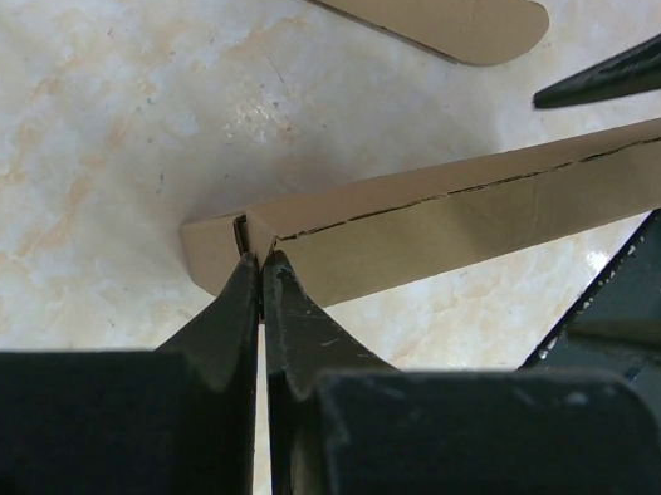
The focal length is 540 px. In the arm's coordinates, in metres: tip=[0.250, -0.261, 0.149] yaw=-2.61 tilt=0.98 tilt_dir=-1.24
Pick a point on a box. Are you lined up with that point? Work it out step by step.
Box: at (372, 234)
Going straight down, the gripper lands at: (201, 253)
Gap right in the picture ≈ 0.031 m
Gap up in the picture ≈ 0.008 m
Picture right, in the arm's axes = (cos(yaw), sin(yaw)) = (cos(-2.61), sin(-2.61)) = (-0.862, -0.507)
Picture up, in the arm's axes = (-sin(yaw), cos(yaw)) = (0.507, -0.862)
Move = gap right × picture right + gap up × picture up = 0.031 × (-0.862, -0.507) + 0.008 × (0.507, -0.862) = (-0.023, -0.023) m
Goal = tip + move = (0.250, -0.261) + (-0.023, -0.023) = (0.227, -0.284) m
Distance to move = √((-0.023)² + (-0.023)²) = 0.033 m
Lined up (within 0.02 m)? 0.033 ≥ 0.02, so no
